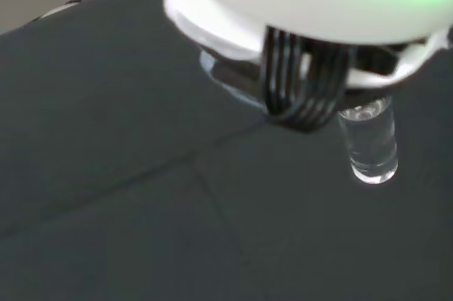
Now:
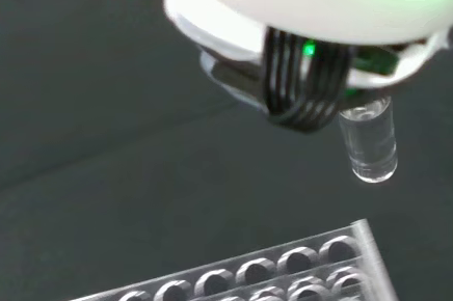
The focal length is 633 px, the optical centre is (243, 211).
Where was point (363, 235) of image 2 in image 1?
out of view
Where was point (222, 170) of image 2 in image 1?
[44, 277]
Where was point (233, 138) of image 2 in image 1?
[56, 244]
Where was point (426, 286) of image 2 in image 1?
out of view
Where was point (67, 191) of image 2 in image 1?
out of view
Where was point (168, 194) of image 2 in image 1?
out of view
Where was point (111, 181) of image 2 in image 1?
out of view
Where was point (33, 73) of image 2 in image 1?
out of view
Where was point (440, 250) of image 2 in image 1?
out of view
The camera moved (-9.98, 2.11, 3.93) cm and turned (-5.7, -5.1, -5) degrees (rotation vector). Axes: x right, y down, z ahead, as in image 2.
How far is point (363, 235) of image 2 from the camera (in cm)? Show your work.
Match in image 1: out of view, so can't triangulate
Depth by eye ≈ 34.7 cm
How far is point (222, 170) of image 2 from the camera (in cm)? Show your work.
Match in image 1: (44, 277)
Lens distortion: small
With the camera's turn undone = (44, 277) rotated by (5.7, 5.1, 5) degrees = (103, 198)
Parallax in x = 103 - 222 = -119 px
Pixels from centre = 103 - 243 = -140 px
Depth = (focal length × move right - pixels from centre × move ahead) / parallax = (633 × (-9.98) - (-140) × 3.93) / (-119) = (-6317.34 - (-550.2)) / (-119) = -5767.14 / (-119) = 48.5 cm
